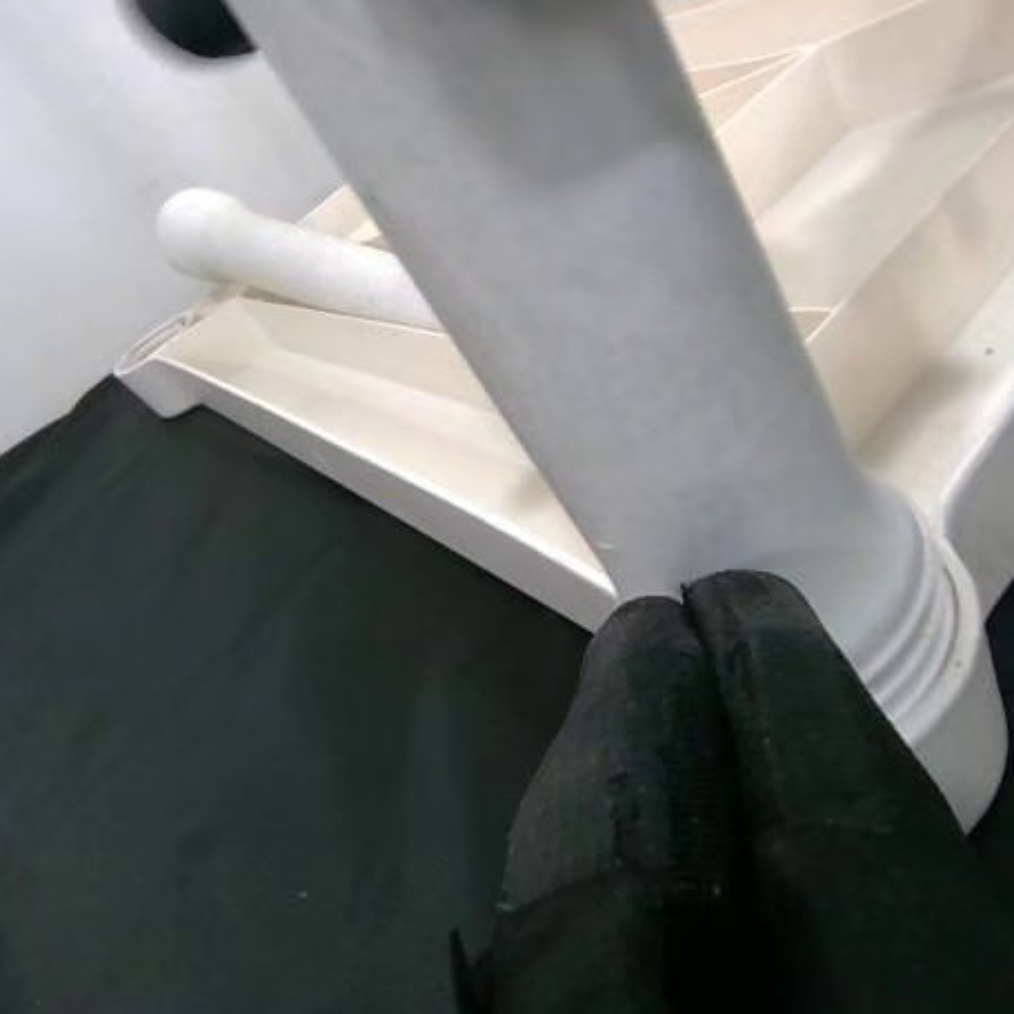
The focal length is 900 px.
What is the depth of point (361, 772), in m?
0.250
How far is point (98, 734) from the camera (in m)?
0.334
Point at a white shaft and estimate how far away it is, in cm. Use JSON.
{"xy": [525, 138], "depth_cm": 8.1}
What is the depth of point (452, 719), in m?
0.245
